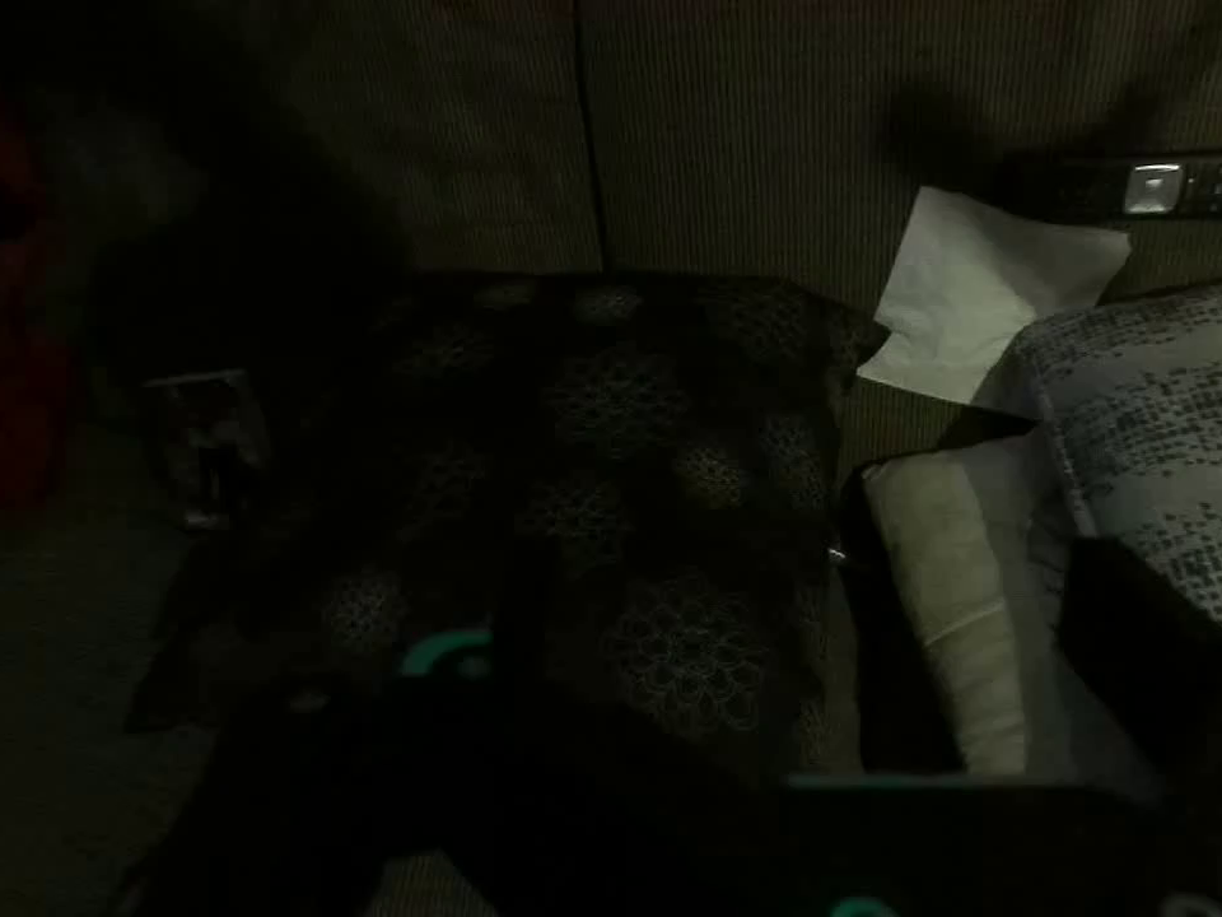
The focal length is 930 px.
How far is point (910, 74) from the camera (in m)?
0.669
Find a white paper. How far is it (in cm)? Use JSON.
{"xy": [969, 298], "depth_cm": 73.1}
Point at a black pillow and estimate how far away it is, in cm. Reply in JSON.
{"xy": [618, 406], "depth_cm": 62.6}
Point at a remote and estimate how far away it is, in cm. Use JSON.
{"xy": [1211, 184], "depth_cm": 65.9}
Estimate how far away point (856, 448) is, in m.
0.808
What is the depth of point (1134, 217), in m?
0.681
